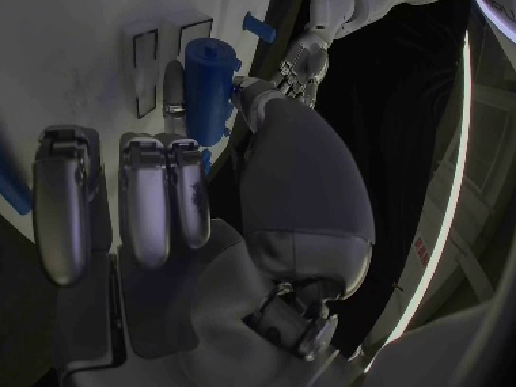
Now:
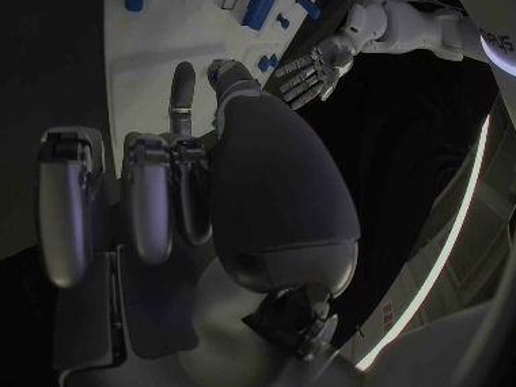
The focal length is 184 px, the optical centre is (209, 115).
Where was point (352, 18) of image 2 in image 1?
[315, 14]
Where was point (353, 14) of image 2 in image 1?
[315, 9]
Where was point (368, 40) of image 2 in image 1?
[339, 27]
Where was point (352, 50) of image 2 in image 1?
[324, 45]
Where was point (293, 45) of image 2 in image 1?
[255, 65]
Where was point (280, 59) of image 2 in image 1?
hidden
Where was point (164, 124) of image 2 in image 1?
hidden
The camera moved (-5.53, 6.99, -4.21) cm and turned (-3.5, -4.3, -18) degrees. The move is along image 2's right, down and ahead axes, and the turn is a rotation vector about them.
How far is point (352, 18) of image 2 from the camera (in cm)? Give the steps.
In image 1: (315, 14)
Lens distortion: too large to triangulate
Estimated depth ~ 31.9 cm
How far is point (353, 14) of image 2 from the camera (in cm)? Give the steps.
In image 1: (315, 9)
Lens distortion: too large to triangulate
Estimated depth ~ 31.5 cm
